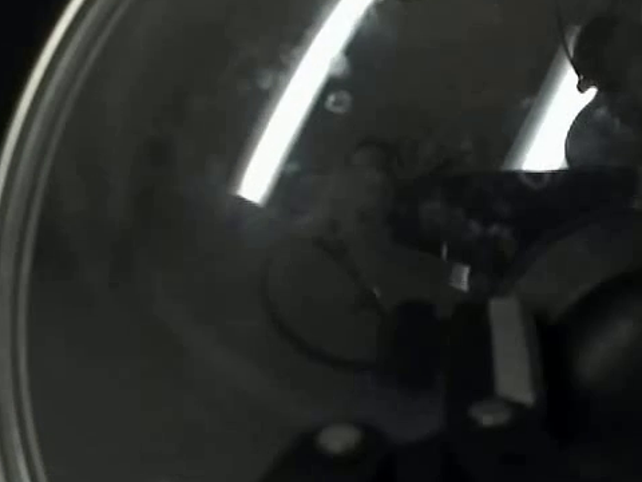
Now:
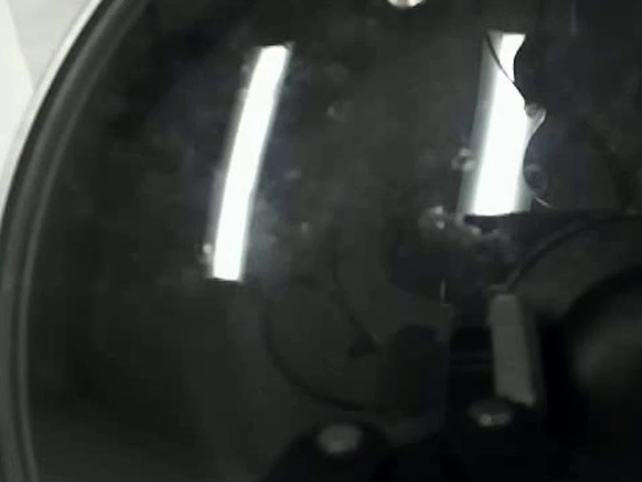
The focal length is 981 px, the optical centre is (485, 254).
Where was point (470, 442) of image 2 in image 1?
on the gripper
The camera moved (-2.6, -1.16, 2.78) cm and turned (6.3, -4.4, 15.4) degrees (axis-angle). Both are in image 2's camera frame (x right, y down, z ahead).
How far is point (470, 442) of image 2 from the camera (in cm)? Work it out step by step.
Match in image 1: it moves with the camera, so can't triangulate
Estimated depth ≈ 12.1 cm
